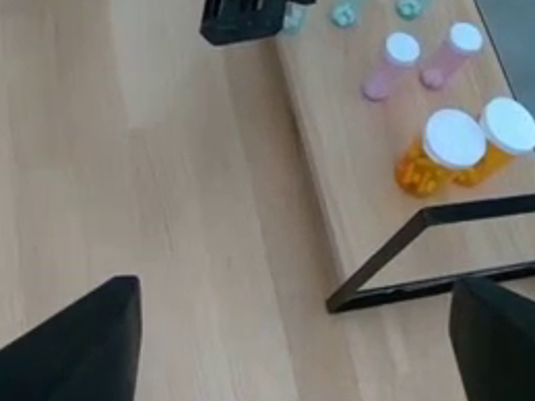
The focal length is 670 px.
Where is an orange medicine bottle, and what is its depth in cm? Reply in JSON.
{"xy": [509, 125], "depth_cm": 48.1}
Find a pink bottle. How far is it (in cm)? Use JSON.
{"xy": [463, 42], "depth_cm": 51.8}
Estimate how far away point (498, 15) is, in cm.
177.6
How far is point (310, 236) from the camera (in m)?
0.547
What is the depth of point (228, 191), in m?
0.551
